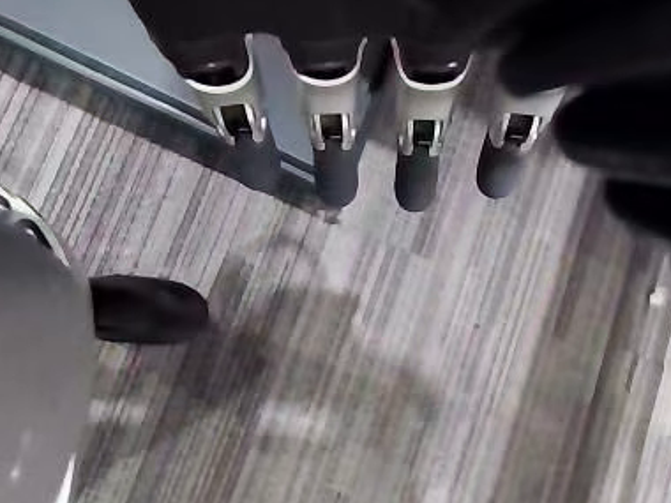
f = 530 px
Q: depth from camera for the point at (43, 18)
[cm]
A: 44.8 centimetres
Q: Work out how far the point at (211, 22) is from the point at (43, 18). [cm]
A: 42.6 centimetres
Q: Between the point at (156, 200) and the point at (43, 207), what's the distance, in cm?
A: 10.1 centimetres
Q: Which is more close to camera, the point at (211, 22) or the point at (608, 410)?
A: the point at (211, 22)
